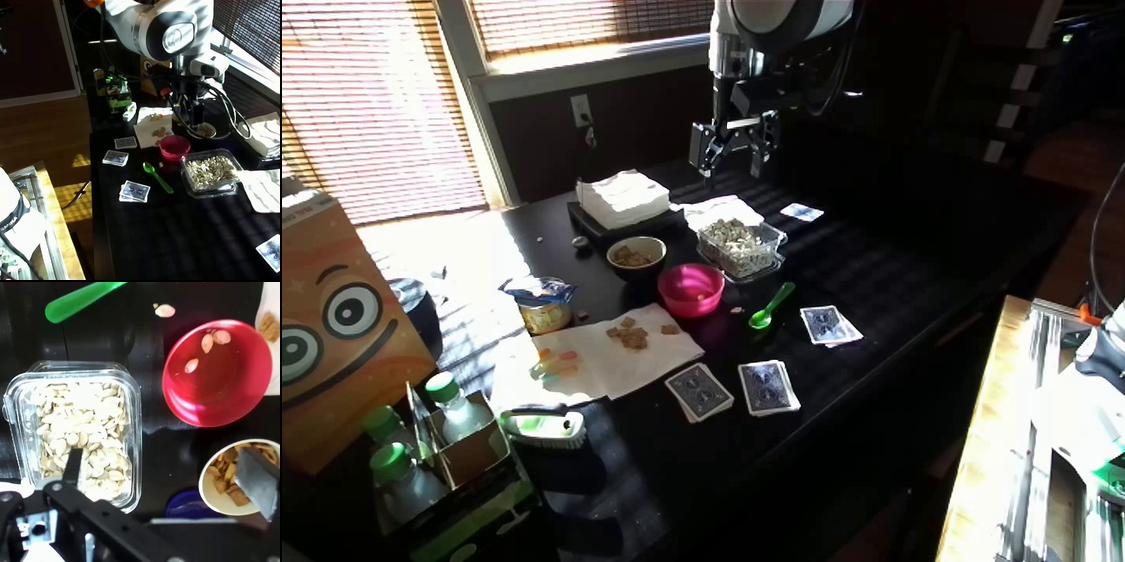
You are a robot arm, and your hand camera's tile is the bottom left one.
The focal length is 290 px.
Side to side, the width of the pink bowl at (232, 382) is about 5 inches.
